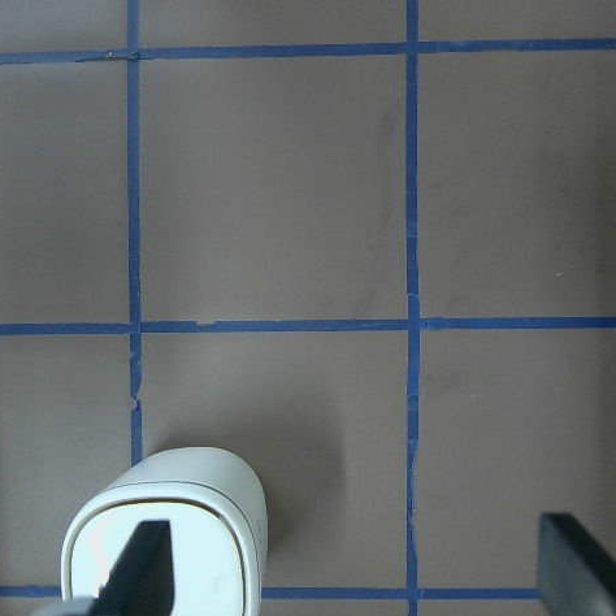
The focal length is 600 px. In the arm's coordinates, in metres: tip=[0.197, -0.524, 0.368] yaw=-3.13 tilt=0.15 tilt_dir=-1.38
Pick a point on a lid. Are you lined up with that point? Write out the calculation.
Lid: pixel (204, 545)
Going straight down, the gripper lands at: (334, 391)
Error right in the image ≈ -0.089 m
Error up in the image ≈ -0.087 m
Image right, in the arm's axes = (cos(yaw), sin(yaw)) = (cos(-3.13), sin(-3.13)) = (-1.000, -0.012)
Image up, in the arm's axes = (-sin(yaw), cos(yaw)) = (0.012, -1.000)
Move = error right × image right + error up × image up = -0.089 × (-1.000, -0.012) + (-0.087) × (0.012, -1.000) = (0.088, 0.088) m
Target = tip + move = (0.197, -0.524) + (0.088, 0.088) = (0.285, -0.436) m
Distance to move = √(0.088² + 0.088²) = 0.124 m
Lined up (within 0.02 m)? 0.124 ≥ 0.02, so no
